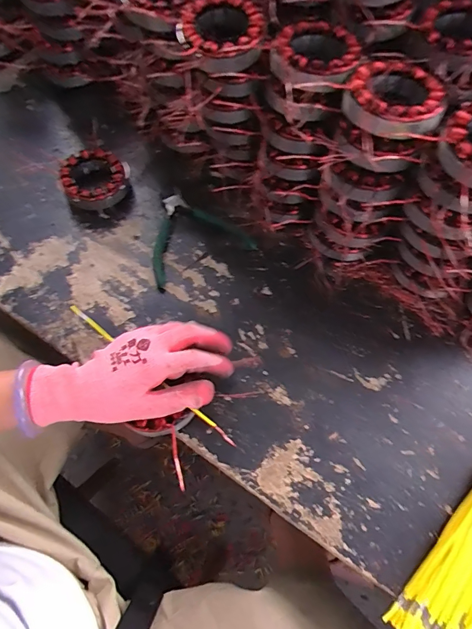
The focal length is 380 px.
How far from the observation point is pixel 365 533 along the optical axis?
35.5 cm

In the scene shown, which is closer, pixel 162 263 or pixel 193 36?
pixel 193 36

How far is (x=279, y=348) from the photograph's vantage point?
1.430 ft

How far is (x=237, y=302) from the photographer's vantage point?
1.512 feet

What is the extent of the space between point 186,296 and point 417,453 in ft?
0.992

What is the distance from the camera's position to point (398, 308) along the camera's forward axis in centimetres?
45.4

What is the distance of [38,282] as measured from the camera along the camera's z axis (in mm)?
467

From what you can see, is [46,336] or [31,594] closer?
[31,594]

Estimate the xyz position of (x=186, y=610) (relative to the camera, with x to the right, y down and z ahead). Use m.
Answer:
(-0.057, 0.337, 0.436)

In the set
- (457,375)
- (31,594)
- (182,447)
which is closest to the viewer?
(31,594)

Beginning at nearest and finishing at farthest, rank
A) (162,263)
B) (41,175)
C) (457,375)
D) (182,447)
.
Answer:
(457,375) < (162,263) < (41,175) < (182,447)

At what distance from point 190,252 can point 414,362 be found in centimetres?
29.8

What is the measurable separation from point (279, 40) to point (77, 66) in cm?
38.9

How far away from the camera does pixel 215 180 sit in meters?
0.533

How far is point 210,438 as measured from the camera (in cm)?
39.2

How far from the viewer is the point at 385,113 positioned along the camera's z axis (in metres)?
0.333

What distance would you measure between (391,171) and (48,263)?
1.338ft

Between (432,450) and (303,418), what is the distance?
0.131 metres

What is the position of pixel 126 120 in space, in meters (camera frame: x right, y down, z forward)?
(-0.165, -0.293, 0.578)

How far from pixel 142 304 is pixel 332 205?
24.3 centimetres

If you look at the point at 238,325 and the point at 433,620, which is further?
the point at 238,325

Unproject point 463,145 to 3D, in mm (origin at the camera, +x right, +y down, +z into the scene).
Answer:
(186, -138, 313)

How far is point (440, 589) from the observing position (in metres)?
0.322
